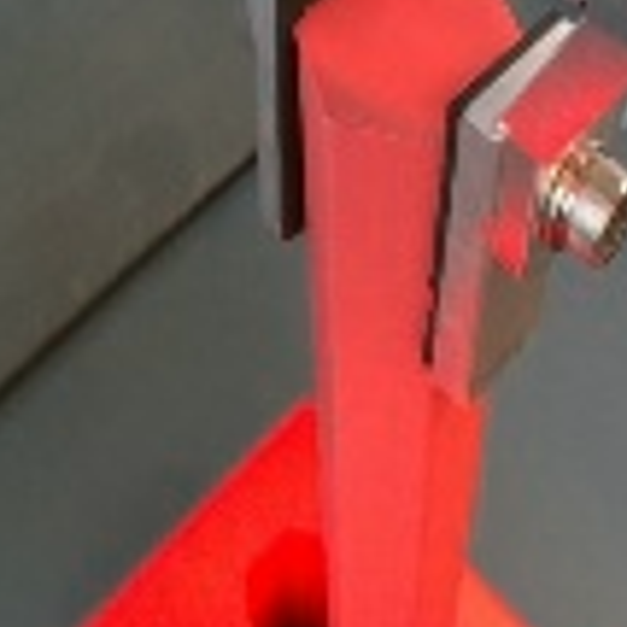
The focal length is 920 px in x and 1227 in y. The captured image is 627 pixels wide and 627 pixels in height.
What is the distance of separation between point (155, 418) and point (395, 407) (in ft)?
0.77

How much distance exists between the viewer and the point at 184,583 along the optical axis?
0.28 meters

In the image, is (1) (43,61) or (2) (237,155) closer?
(1) (43,61)

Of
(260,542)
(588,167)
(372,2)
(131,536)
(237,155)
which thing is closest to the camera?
(588,167)

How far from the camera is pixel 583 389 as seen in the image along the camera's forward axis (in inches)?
15.27

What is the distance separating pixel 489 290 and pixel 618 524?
257 mm

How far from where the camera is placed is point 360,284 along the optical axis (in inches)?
5.65

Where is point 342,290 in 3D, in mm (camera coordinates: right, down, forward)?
(5, -3, 145)

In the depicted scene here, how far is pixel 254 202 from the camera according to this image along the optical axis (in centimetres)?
44.0

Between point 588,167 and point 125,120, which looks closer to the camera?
point 588,167

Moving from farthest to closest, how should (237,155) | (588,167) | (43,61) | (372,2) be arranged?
(237,155)
(43,61)
(372,2)
(588,167)

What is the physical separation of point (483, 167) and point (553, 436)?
27.6 centimetres

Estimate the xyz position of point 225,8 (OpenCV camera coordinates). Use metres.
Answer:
(-0.041, -0.106, 0.444)

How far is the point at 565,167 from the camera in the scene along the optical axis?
4.40 inches

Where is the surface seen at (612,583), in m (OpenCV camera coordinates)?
(0.114, 0.077, 0.342)

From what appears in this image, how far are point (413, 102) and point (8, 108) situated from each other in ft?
0.95

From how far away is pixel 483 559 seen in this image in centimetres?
34.7

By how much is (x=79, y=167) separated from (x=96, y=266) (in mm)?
32

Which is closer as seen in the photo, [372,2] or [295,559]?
[372,2]

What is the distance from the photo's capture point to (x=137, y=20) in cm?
41.5

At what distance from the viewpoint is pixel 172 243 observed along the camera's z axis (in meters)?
0.43

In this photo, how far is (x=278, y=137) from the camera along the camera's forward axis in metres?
0.15
